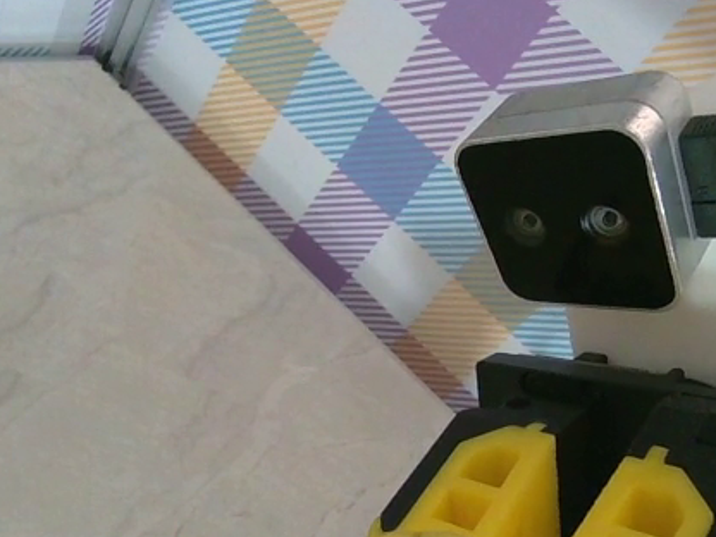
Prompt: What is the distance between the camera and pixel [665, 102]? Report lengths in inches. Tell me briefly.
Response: 4.7in from the camera.

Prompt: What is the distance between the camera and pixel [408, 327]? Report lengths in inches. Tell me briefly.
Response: 30.1in from the camera.

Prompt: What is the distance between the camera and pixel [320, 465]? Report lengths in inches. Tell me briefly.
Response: 21.3in from the camera.

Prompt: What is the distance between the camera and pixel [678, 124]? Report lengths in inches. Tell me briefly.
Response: 4.7in from the camera.

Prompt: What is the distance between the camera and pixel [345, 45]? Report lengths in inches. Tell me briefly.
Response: 28.0in from the camera.

